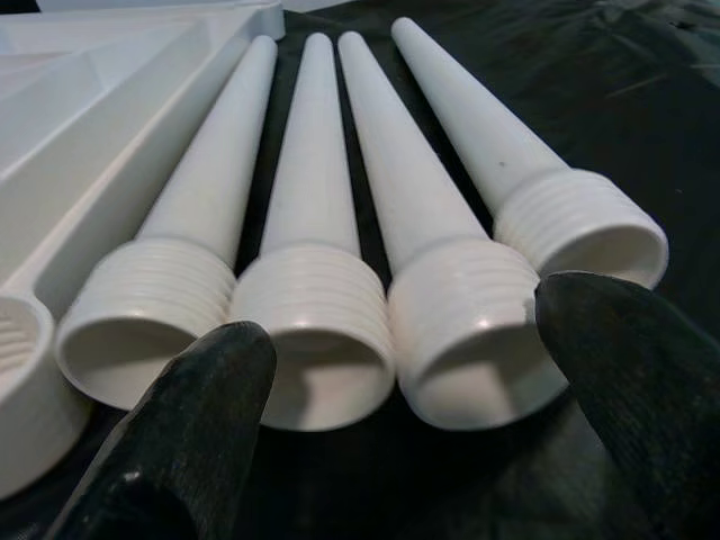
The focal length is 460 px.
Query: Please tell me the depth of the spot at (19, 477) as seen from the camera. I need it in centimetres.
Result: 11.5 cm.
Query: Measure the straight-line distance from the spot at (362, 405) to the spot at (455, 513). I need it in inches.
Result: 1.4 in.
